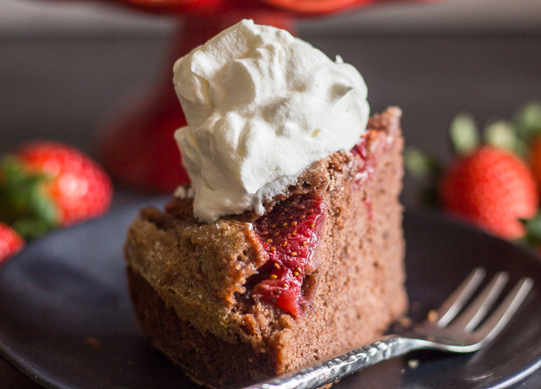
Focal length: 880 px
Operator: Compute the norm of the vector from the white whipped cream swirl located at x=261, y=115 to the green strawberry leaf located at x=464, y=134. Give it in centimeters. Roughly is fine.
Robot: 15
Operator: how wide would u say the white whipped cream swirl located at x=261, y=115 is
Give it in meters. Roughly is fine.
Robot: 0.05
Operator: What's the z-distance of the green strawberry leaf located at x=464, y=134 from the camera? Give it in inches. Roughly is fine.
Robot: 14
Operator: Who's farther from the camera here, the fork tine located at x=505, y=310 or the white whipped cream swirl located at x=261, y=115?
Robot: fork tine
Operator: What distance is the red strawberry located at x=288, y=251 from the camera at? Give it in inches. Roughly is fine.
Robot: 8
